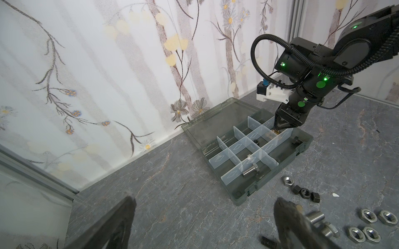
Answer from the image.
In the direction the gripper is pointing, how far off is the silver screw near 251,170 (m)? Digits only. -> 0.245
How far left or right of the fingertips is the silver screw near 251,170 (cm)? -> right 14.2
